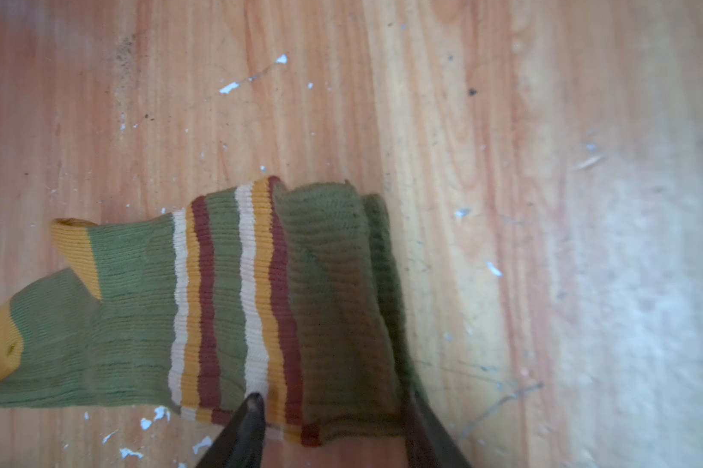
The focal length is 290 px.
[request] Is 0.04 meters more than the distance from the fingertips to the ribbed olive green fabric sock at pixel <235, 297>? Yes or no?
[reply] No.
